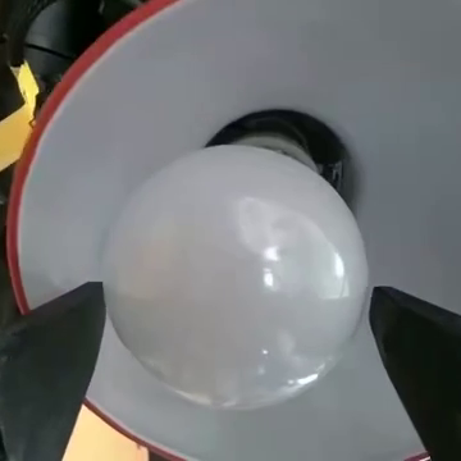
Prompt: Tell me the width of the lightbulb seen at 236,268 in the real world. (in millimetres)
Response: 64

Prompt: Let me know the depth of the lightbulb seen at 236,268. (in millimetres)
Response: 91

